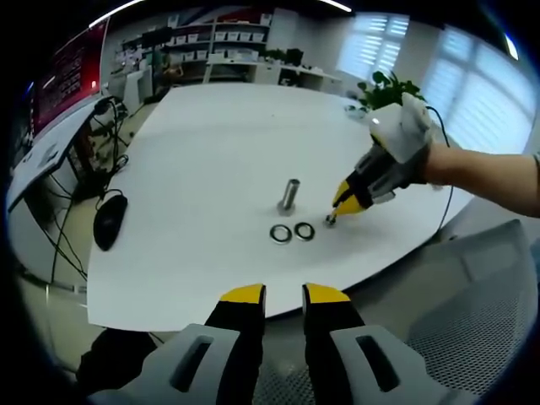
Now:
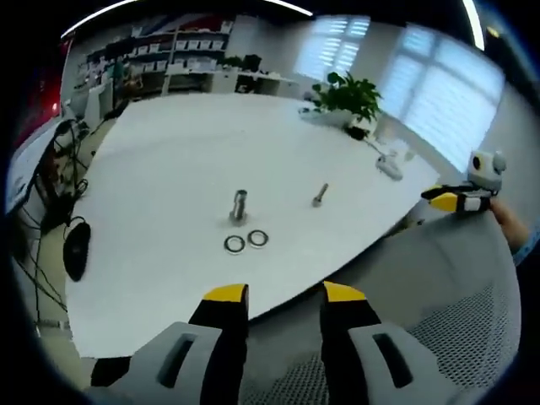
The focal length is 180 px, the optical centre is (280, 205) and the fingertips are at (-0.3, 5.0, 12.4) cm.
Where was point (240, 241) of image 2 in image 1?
[286, 231]
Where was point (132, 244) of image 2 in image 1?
[170, 223]
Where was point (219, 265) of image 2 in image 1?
[263, 254]
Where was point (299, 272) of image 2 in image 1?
[341, 270]
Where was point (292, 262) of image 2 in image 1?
[336, 260]
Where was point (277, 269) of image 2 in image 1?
[320, 265]
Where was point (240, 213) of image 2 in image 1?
[289, 203]
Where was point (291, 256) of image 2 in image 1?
[336, 253]
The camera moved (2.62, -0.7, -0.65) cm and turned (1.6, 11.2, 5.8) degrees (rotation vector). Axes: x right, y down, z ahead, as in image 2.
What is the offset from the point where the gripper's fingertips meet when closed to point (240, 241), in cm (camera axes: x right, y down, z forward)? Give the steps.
Same point in image 1: (286, 231)
Lens distortion: too large to triangulate
Depth ≈ 29.2 cm
Right of the camera ≈ -6.7 cm
Down from the camera ≈ 6.0 cm
From the fingertips = (right, down, depth) - fingertips = (-6.7, 6.0, 29.2) - (-0.3, 5.0, 12.4) = (-6.4, 1.0, 16.8) cm
Is that point where the fingertips would close? no
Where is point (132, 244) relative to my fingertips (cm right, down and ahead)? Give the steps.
Same point in image 1: (170, 223)
Lens distortion: too large to triangulate
Depth ≈ 22.3 cm
Right of the camera ≈ -25.1 cm
Down from the camera ≈ 6.6 cm
From the fingertips = (right, down, depth) - fingertips = (-25.1, 6.6, 22.3) - (-0.3, 5.0, 12.4) = (-24.8, 1.6, 9.9) cm
Is that point where the fingertips would close? no
